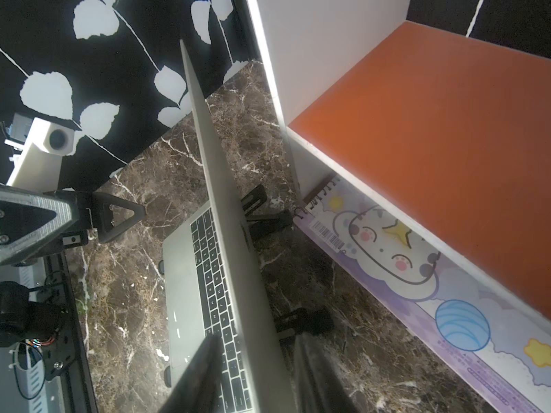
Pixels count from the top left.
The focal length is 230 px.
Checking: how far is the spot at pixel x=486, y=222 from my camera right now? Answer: about 14.4 cm
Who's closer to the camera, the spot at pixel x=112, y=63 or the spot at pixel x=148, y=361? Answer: the spot at pixel x=148, y=361
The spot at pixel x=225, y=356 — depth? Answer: about 30.3 cm
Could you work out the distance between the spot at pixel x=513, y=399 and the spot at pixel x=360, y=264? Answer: about 14.1 cm
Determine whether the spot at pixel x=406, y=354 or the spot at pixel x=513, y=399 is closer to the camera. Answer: the spot at pixel x=513, y=399
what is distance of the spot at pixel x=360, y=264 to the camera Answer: about 26.1 cm
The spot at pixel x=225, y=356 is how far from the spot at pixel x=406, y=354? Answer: about 24.3 cm
